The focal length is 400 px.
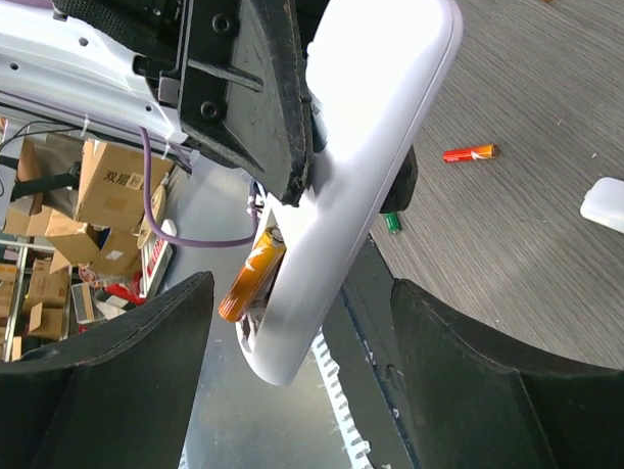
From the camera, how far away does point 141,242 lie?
2.981 ft

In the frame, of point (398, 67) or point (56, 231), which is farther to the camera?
point (56, 231)

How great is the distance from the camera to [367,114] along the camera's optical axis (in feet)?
0.293

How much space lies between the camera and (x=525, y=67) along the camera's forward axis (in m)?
0.296

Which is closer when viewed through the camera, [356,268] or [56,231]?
[356,268]

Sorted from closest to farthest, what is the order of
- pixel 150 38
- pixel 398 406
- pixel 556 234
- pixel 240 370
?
pixel 150 38 → pixel 556 234 → pixel 398 406 → pixel 240 370

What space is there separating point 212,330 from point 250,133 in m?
0.536

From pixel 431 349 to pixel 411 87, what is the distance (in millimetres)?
63

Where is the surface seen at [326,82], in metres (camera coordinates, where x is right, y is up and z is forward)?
(0.003, 0.037, 0.098)

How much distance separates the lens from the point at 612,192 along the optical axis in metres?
0.236

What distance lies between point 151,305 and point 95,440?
0.042 metres

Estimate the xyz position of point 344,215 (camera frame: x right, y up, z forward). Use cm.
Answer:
(0.8, 0.5, 10.3)

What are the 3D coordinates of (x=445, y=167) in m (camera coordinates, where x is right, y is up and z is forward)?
(0.113, 0.057, 0.337)

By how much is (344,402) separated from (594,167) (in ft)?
0.913

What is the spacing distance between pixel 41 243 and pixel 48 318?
859mm

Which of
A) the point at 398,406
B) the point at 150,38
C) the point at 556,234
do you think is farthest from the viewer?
the point at 398,406

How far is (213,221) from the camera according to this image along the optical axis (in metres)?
0.674

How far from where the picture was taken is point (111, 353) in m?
0.073

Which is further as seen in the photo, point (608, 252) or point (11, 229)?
point (11, 229)

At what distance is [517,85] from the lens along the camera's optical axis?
299 millimetres

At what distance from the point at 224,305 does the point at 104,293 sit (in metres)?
0.782

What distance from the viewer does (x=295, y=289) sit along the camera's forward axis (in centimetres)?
12.3

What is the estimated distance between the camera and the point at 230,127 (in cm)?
14.2
